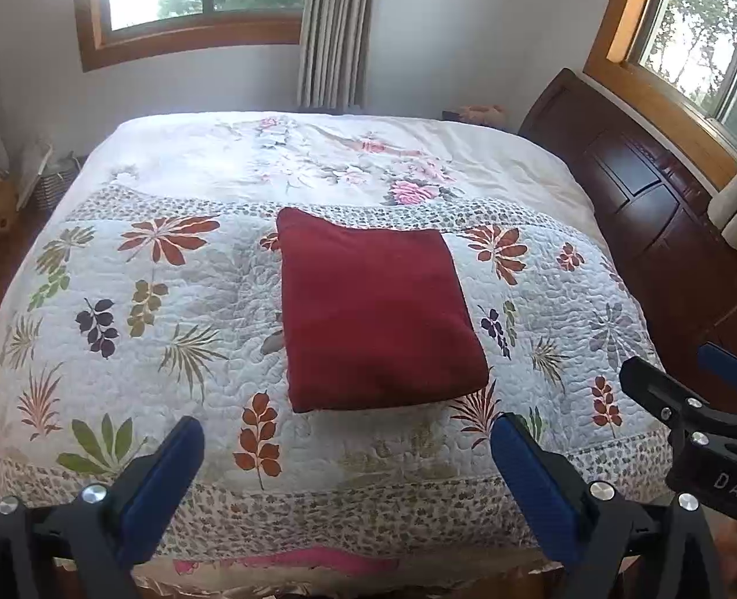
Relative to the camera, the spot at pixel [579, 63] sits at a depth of 1.3 meters.
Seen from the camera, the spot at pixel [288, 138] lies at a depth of 1.2 meters.
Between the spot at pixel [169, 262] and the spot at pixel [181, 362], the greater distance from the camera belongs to the spot at pixel [169, 262].
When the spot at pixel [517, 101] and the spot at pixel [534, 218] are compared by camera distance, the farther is the spot at pixel [517, 101].
